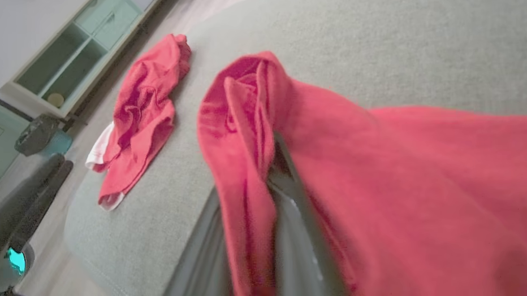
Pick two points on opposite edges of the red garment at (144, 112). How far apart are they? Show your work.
True size ≈ 26.6 cm
Endpoints: (113, 208), (171, 34)
Size in the image = √((171 − 113)² + (208 − 34)²) = 183 px
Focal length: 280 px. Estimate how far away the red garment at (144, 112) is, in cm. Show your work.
Distance from the camera = focal length × true size ÷ size in the image = 280 × 26.6 ÷ 183 = 40.7 cm
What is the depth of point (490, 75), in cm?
15.8
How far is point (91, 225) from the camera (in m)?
0.37
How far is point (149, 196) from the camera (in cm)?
31.4
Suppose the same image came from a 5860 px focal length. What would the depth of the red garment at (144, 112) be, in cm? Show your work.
Distance from the camera = focal length × true size ÷ size in the image = 5860 × 26.6 ÷ 183 = 851.8 cm
